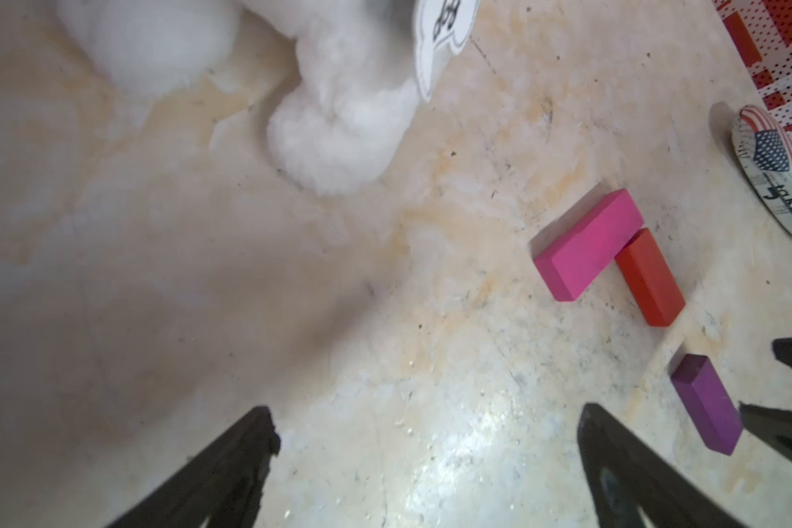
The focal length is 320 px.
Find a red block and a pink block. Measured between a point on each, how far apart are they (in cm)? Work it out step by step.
Red block: at (650, 281), depth ~ 21.9 cm
Pink block: at (587, 247), depth ~ 19.9 cm
Difference across the image ~ 5.8 cm
Depth difference = 21.9 - 19.9 = 2.0 cm
Straight-line distance = sqrt(difference across the image**2 + depth difference**2) = sqrt(5.8**2 + 2.0**2) = 6.1 cm
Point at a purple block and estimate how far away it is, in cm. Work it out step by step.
Pixel: (697, 383)
Edge pixels: (689, 414), (728, 394)
Apparent size = sqrt((728 - 689)**2 + (414 - 394)**2) = 44 px
True size ~ 3.2 cm
Distance = focal length * true size / apparent size = 320 * 3.2 / 44 = 23.3 cm
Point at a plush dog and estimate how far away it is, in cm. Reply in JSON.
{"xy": [150, 17], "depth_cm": 11.3}
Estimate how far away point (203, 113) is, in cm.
14.2
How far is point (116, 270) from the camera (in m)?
0.123
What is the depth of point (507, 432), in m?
0.175
